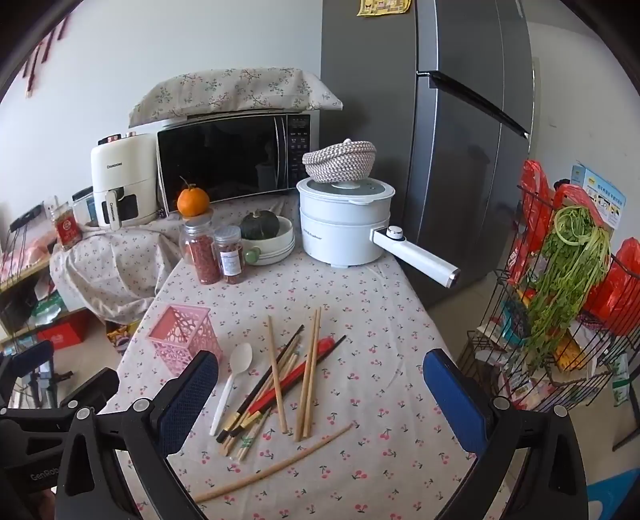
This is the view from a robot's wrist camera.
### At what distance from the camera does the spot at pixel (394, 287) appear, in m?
0.534m

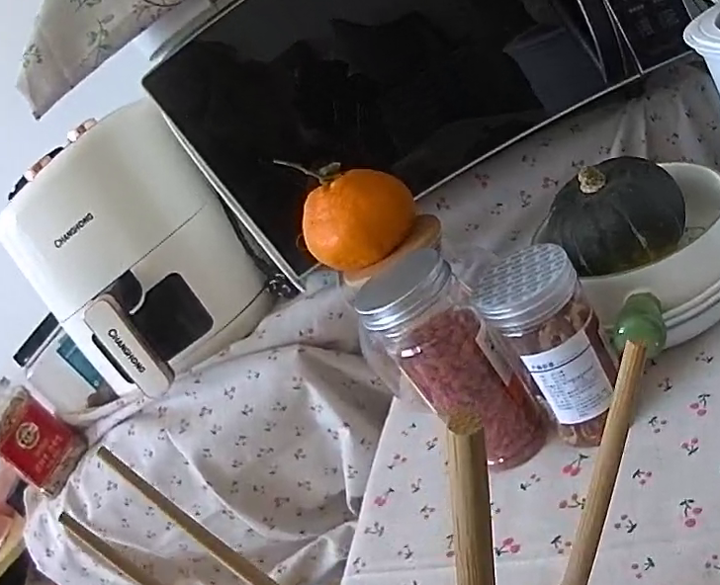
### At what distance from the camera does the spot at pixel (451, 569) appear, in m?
0.339m

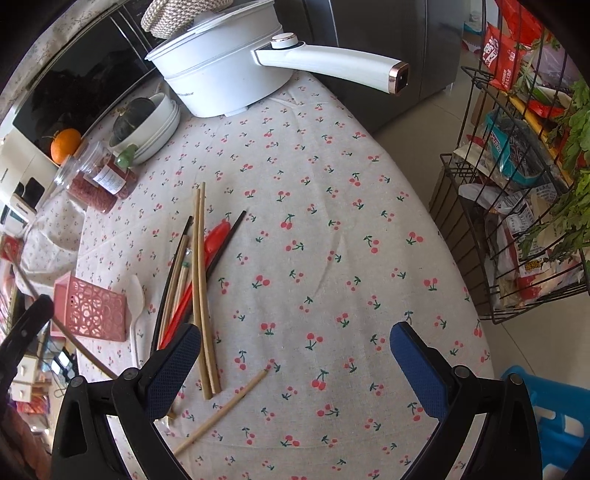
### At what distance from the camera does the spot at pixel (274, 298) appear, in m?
0.207m

